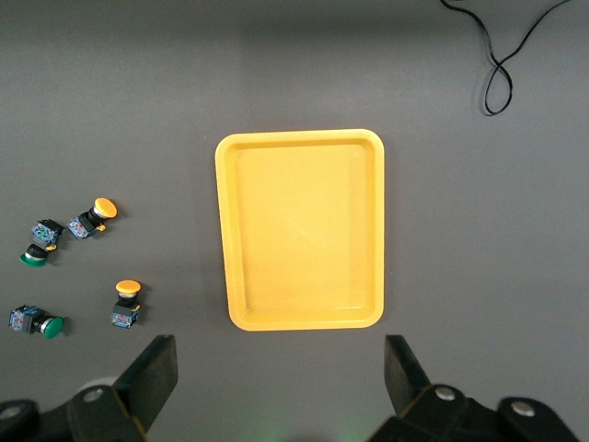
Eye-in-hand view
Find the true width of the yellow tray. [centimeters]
26 centimeters
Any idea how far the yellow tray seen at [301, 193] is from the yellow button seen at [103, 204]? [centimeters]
33 centimeters
